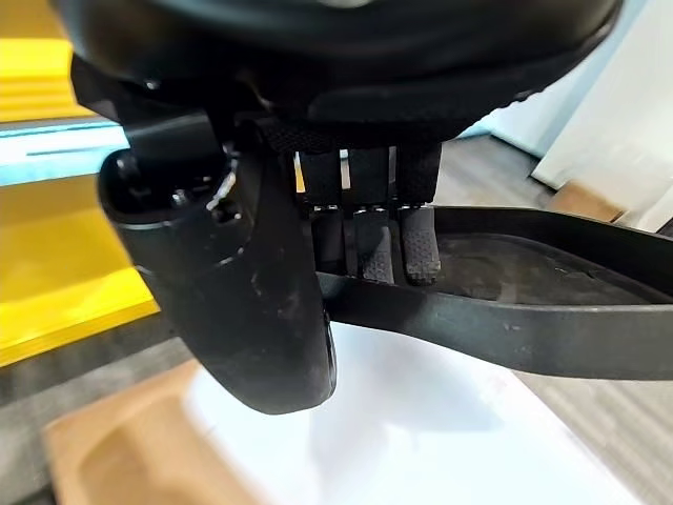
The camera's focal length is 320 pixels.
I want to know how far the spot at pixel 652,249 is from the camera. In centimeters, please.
Approximately 14.7 centimeters

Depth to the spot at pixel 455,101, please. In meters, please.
Approximately 0.052 meters

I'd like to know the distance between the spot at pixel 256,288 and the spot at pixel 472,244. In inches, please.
Approximately 5.9 inches

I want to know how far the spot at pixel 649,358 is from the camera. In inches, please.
Approximately 3.4 inches

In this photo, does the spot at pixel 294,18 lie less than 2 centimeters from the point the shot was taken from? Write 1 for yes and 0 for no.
0

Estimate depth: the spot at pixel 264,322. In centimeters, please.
Approximately 6.9 centimeters

